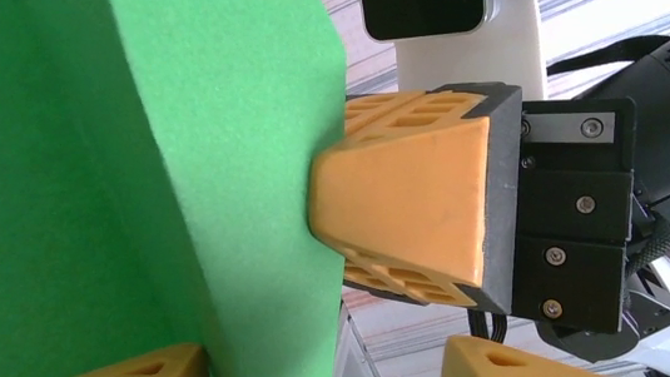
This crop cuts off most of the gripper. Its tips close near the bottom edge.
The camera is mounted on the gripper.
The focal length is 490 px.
### vertical distance from gripper axis to the green sheet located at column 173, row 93 (end-effector frame) in meters?
0.05m up.

### How far away from the viewer does the green sheet sit in meters?
0.07m.

### If I wanted my jaws lined up with the green sheet, how far would I slide sideways in meters?
0.02m to the left.

